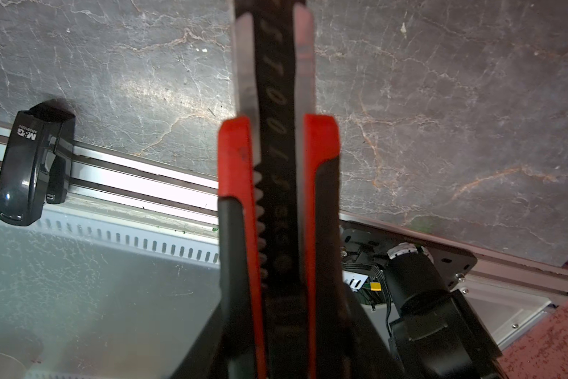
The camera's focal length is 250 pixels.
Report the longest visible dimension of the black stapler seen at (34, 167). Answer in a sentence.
Measured along its longest side, the black stapler seen at (34, 167) is about 11.1 cm.
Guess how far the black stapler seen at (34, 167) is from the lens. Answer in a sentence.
Relative to the camera, the black stapler seen at (34, 167) sits at a depth of 21.0 cm.
